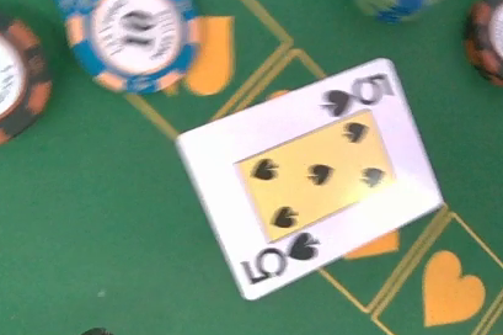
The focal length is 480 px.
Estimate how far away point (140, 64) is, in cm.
15.7
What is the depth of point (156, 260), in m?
0.163
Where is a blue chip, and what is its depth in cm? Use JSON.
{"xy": [132, 24], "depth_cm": 15.4}
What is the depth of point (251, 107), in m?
0.173
